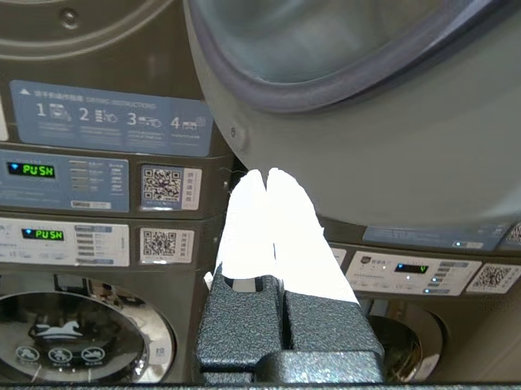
- How wide should I open the fingers to get around the QR sticker?
- 10.0cm.
- Tell me the distance between the camera and the QR sticker.
- 60.8cm.
